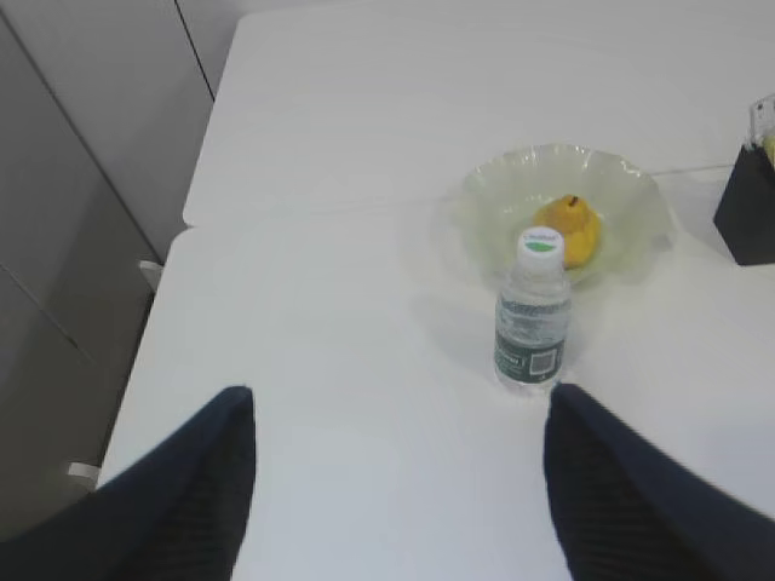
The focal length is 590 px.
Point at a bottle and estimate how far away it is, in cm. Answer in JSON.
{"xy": [534, 299], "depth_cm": 44.1}
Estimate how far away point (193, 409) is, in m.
0.573
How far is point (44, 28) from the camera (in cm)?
115.8
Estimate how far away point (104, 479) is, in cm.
53.8
